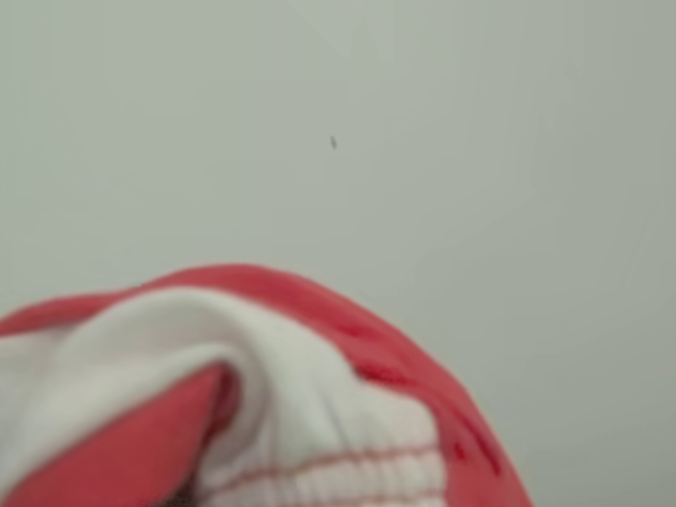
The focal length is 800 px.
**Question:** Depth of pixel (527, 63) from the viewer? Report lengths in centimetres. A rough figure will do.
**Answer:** 57 cm.

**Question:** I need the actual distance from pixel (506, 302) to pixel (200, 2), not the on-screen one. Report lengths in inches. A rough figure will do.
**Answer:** 12 in.

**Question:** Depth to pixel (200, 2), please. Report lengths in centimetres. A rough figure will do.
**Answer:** 55 cm.

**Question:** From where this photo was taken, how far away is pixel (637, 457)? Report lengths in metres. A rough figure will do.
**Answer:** 0.63 m.

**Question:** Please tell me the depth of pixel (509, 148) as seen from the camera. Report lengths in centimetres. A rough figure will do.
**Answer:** 58 cm.

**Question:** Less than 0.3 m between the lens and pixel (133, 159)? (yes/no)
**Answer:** No.

